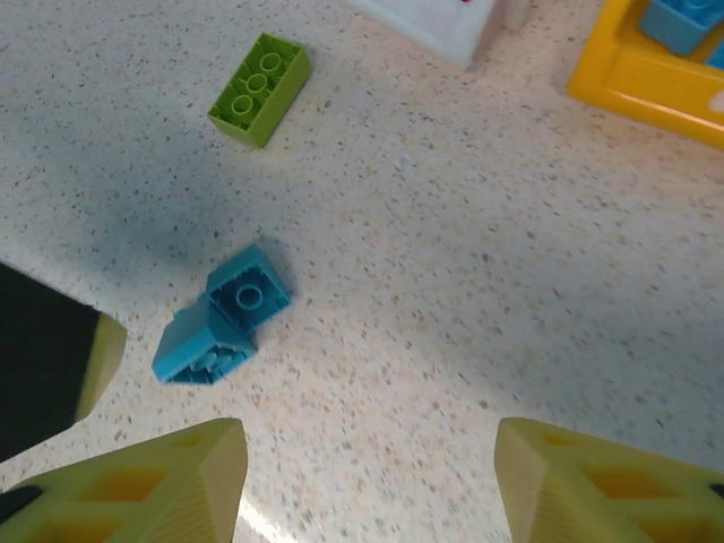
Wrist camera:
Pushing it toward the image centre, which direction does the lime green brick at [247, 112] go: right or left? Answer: Right
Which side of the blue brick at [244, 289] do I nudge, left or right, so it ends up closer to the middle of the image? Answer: Left
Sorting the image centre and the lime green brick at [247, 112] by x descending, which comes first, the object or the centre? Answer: The centre
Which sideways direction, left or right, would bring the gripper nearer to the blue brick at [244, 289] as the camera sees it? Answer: Left
